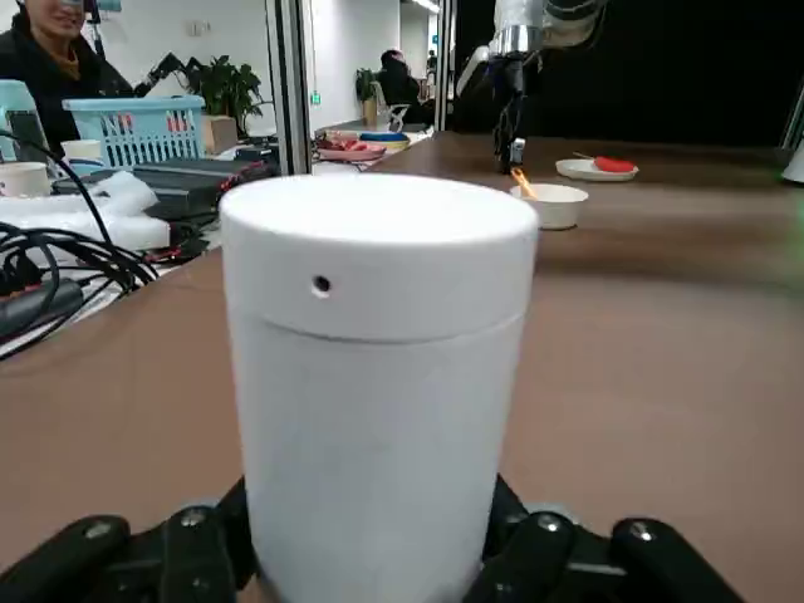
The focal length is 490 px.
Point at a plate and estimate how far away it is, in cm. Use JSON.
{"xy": [573, 168], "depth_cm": 111.7}
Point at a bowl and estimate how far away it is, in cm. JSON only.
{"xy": [559, 204], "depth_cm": 71.7}
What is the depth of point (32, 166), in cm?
76.2
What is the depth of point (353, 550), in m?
0.095
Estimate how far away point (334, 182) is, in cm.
10.4
